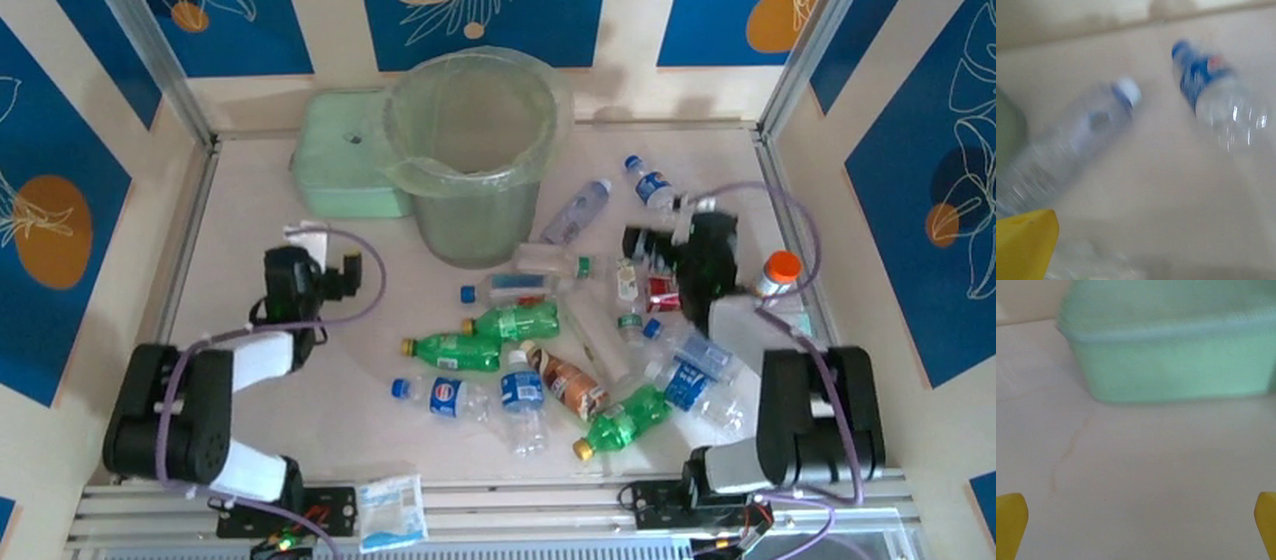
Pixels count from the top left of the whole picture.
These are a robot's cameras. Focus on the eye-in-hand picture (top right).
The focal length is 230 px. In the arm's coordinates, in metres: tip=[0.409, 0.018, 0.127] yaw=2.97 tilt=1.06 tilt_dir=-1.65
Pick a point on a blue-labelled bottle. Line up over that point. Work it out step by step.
Blue-labelled bottle: at (1215, 94)
Spot straight below the gripper: (1193, 257)
Offset right in the picture ≈ 0.031 m
Offset up in the picture ≈ 0.122 m
Picture right, in the arm's axes = (cos(yaw), sin(yaw)) = (cos(2.97), sin(2.97)) = (-0.985, 0.171)
Picture up, in the arm's axes = (-sin(yaw), cos(yaw)) = (-0.171, -0.985)
Move = offset right × picture right + offset up × picture up = 0.031 × (-0.985, 0.171) + 0.122 × (-0.171, -0.985) = (-0.051, -0.115) m
Target = tip + move = (0.409, 0.018) + (-0.051, -0.115) = (0.358, -0.097) m
Distance to move = √((-0.051)² + (-0.115)²) = 0.126 m
Lined up already (within 0.02 m)? 0.126 ≥ 0.02, so no
